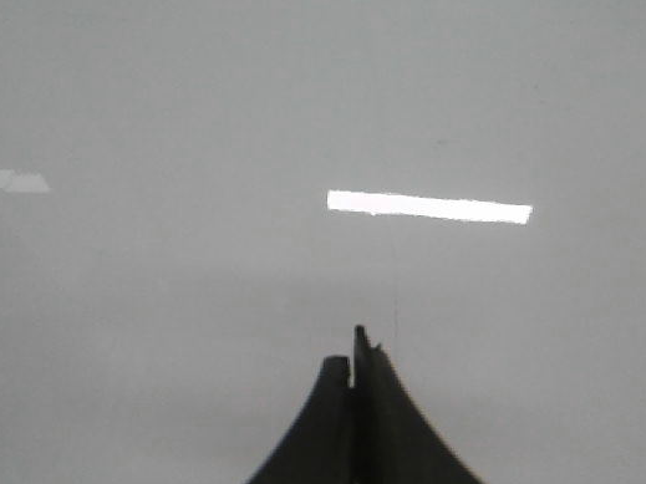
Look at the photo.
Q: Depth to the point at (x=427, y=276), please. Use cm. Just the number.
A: 31.8
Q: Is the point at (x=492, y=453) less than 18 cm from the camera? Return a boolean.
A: False
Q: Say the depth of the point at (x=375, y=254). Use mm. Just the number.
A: 320
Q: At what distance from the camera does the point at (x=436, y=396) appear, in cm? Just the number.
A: 32.2
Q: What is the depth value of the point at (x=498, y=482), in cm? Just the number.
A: 32.0
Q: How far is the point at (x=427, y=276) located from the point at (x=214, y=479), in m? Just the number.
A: 0.159
